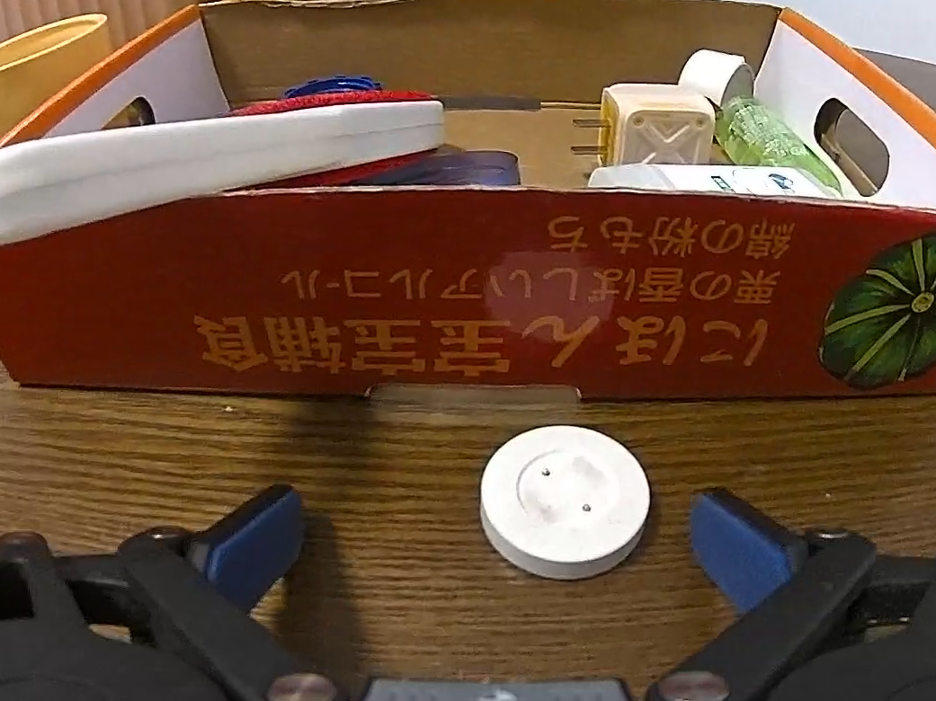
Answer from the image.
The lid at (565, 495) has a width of 4.0 centimeters.
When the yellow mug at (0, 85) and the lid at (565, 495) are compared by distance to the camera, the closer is the lid.
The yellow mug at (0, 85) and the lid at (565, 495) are 32.7 centimeters apart.
